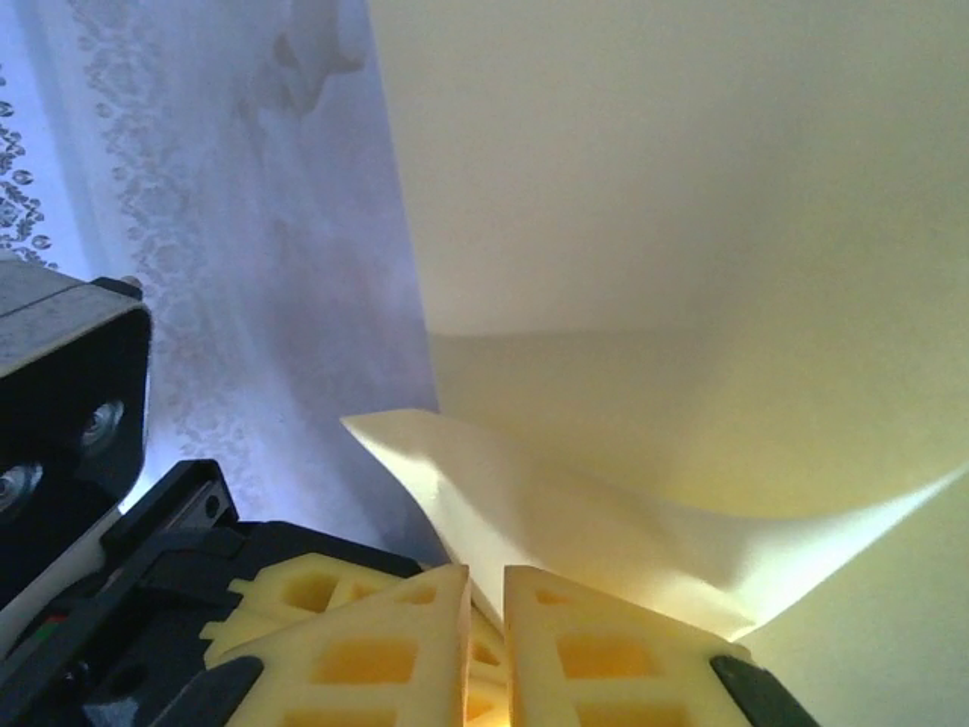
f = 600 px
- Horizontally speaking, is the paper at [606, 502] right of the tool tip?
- yes
